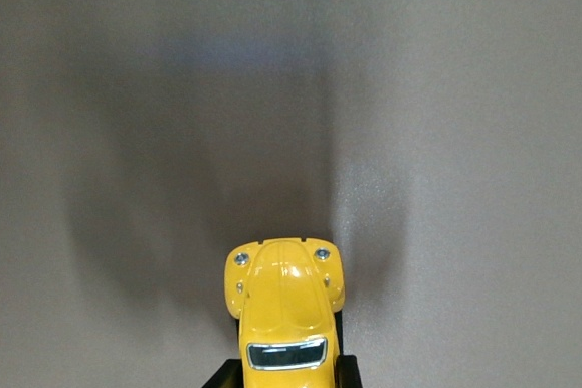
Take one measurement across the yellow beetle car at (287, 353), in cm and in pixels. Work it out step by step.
Real size ≈ 3.5 cm
Endpoints: (241, 357), (338, 350)
Apparent size = √((338 − 241)² + (357 − 350)²) = 97 px
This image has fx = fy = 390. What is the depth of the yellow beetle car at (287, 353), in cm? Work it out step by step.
Distance from the camera = focal length × real size ÷ apparent size = 390 × 3.5 ÷ 97 = 14.1 cm
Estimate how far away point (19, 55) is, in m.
0.143
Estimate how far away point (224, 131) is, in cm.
15.3
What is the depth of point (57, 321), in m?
0.169
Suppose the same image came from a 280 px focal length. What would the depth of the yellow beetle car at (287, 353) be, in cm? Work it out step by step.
Distance from the camera = focal length × real size ÷ apparent size = 280 × 3.5 ÷ 97 = 10.1 cm
